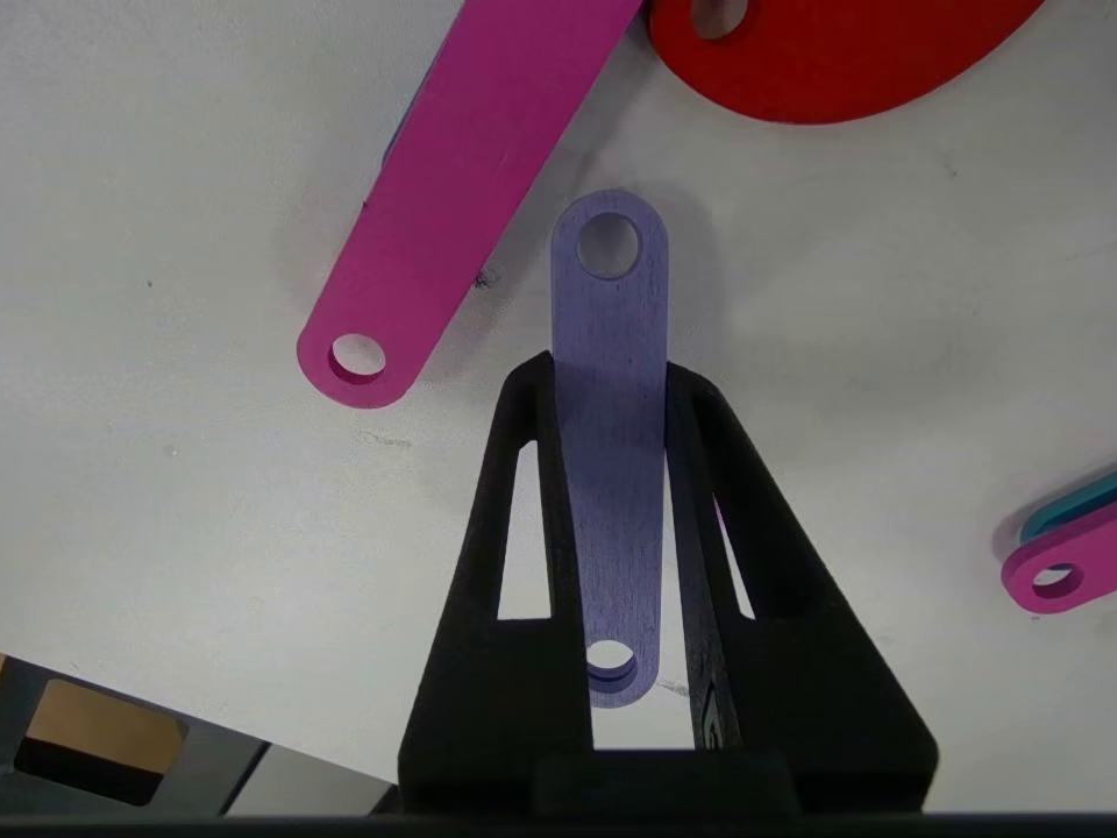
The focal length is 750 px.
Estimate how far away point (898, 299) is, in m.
0.13
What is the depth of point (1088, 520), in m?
0.15
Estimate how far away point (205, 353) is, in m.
0.14
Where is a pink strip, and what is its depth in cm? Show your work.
Location: (519, 62)
Edge pixels: (393, 144), (511, 214)
Size in pixels = sqrt((511 - 393)^2 + (214 - 144)^2) = 137 px
Actual size ≈ 1.9 cm
Depth = focal length * actual size / size in pixels = 750 * 1.9 / 137 = 10.4 cm
